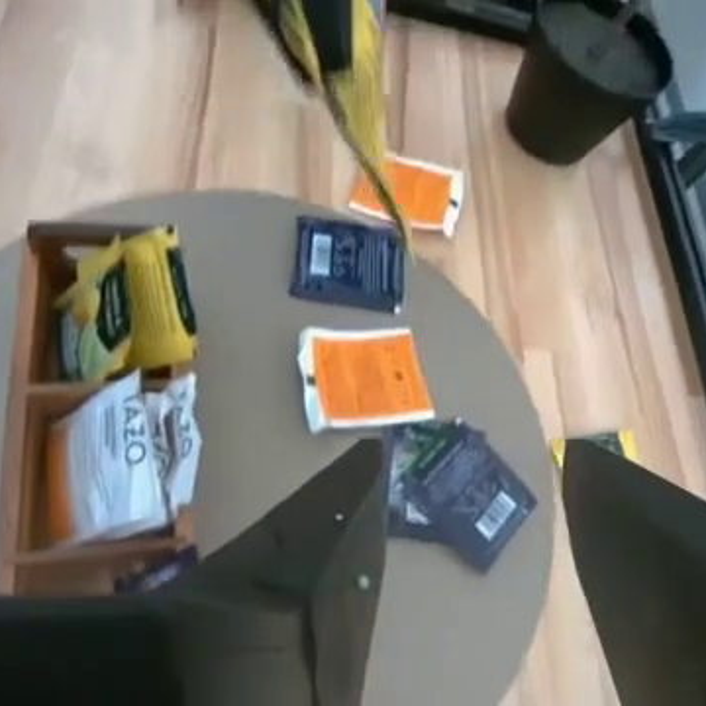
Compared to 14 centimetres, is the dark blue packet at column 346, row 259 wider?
no
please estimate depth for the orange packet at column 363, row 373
Depth: 39.9 centimetres.
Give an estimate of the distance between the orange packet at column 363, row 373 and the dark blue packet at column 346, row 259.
The distance is about 8.4 centimetres.
